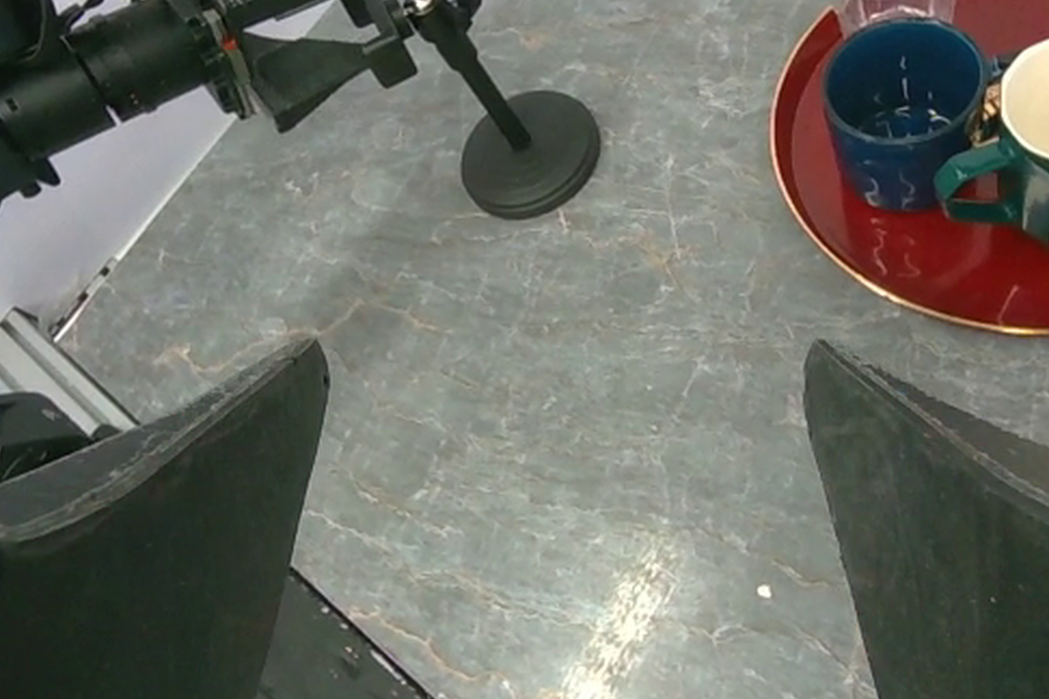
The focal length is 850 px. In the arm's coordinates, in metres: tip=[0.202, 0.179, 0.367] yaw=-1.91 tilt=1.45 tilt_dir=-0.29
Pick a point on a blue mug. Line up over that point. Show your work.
Blue mug: pixel (907, 83)
Going straight down, the gripper lands at: (813, 633)
Gap right in the picture: about 0.108 m
Gap up in the picture: about 0.295 m
Picture right, in the arm's axes = (cos(yaw), sin(yaw)) = (cos(-1.91), sin(-1.91)) = (-0.333, -0.943)
Picture up, in the arm's axes = (-sin(yaw), cos(yaw)) = (0.943, -0.333)
Move = gap right * picture right + gap up * picture up = 0.108 * (-0.333, -0.943) + 0.295 * (0.943, -0.333) = (0.242, -0.200) m
Target = tip + move = (0.202, 0.179) + (0.242, -0.200) = (0.444, -0.021) m
Distance to move = sqrt(0.242^2 + (-0.200)^2) = 0.314 m
Already lined up (within 0.02 m)? 0.314 >= 0.02, so no
